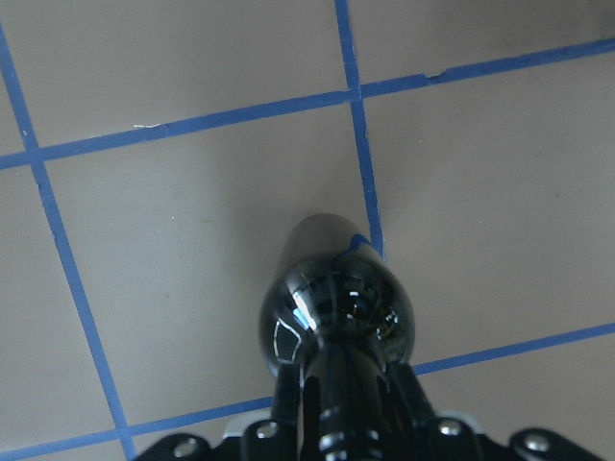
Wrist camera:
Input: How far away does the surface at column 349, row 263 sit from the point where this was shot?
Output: 8.2in.
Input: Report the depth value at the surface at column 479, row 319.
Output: 15.1in.
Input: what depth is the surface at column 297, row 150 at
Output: 13.4in.
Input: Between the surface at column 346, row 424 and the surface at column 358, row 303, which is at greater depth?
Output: The surface at column 358, row 303.
